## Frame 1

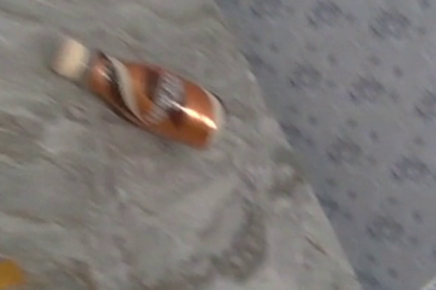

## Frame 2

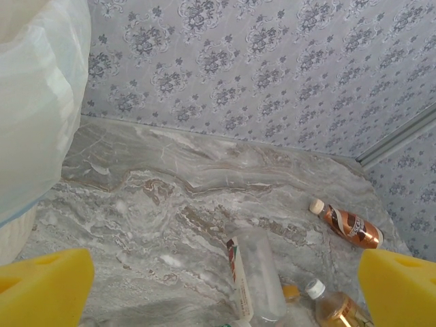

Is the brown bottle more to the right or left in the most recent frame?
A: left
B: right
B
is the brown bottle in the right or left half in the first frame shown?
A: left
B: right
A
